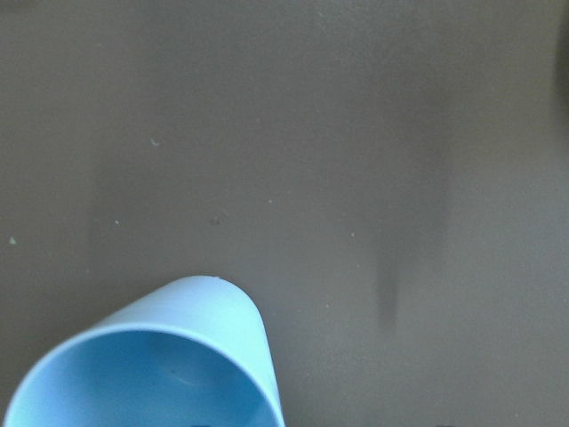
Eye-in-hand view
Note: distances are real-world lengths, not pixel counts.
pixel <378, 386> ↔ pixel <511, 326> distance: 6.9 centimetres
camera-to-pixel <511, 326> distance: 19.3 centimetres
pixel <449, 348> range from camera: 19.4 centimetres
pixel <159, 149> depth estimate: 18.3 centimetres
pixel <405, 13> depth from viewpoint: 17.8 centimetres
camera depth of pixel <428, 46>: 18.0 centimetres
range pixel <428, 46> to pixel <554, 69>: 5.7 centimetres
